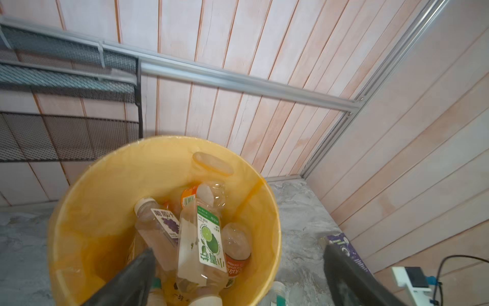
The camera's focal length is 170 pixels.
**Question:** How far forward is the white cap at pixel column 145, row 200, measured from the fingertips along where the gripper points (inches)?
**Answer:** That'd be 8.2 in.

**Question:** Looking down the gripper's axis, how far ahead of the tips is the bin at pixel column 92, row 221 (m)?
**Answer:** The bin at pixel column 92, row 221: 0.109 m.

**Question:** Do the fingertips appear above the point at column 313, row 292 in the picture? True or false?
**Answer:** True.

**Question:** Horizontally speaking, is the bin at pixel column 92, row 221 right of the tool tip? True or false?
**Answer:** False.

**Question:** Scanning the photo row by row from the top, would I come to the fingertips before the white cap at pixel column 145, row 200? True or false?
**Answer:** False.

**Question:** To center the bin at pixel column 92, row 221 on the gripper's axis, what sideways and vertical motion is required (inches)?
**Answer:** To center the bin at pixel column 92, row 221 on the tool axis, the gripper moves 7.6 in to the left and 3.3 in down.

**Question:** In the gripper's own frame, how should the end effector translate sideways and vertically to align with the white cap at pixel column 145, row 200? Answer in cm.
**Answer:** Move 18.1 cm to the left and 13.2 cm down.

